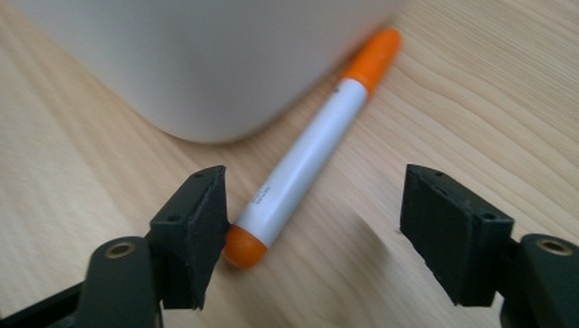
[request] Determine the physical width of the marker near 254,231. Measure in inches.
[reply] 0.5 inches.
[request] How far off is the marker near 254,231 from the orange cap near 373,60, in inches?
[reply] 3.7 inches.
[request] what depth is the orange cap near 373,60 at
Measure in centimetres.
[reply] 13.6 centimetres.
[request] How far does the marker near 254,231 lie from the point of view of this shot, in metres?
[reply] 0.095 metres.
